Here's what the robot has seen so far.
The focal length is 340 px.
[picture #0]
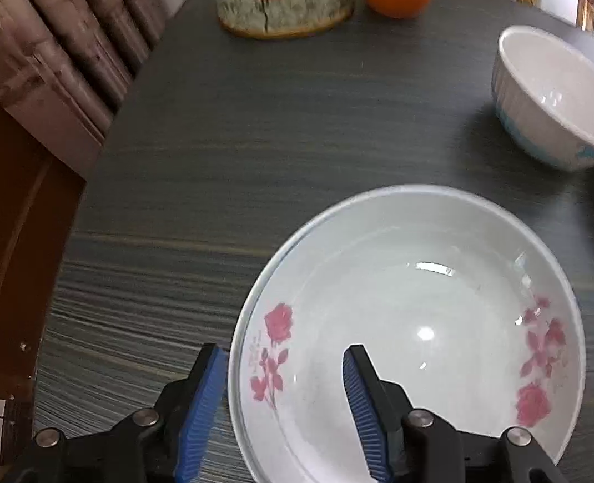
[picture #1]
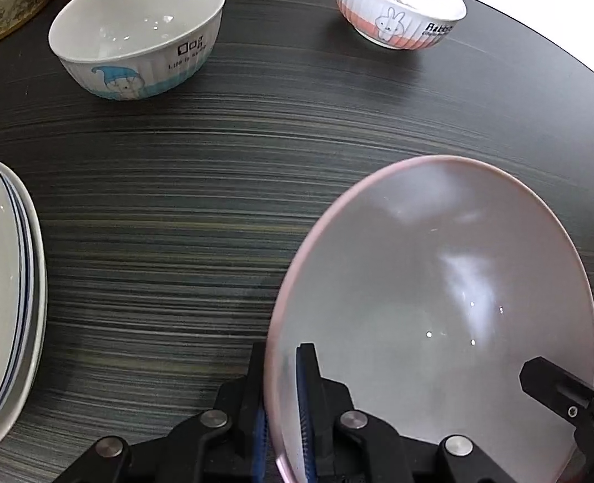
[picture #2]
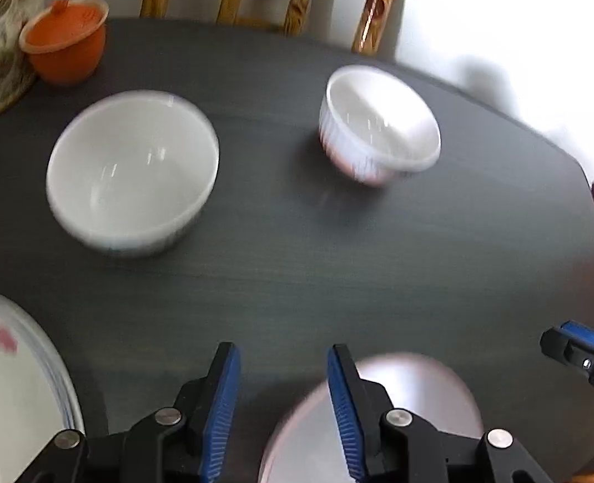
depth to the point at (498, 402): 11.0 inches
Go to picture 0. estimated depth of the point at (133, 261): 7.8 inches
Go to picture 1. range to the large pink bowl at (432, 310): 6.0 inches
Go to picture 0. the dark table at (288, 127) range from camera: 8.8 inches
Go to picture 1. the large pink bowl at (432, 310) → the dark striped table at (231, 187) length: 5.0 inches
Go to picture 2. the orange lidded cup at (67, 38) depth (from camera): 8.0 inches
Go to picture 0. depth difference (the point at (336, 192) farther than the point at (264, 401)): 2.5 inches
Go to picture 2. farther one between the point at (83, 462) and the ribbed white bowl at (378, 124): the ribbed white bowl at (378, 124)
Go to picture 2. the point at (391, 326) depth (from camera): 10.6 inches
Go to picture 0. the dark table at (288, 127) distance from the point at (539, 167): 7.3 inches
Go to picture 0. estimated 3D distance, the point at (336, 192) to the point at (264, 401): 4.9 inches
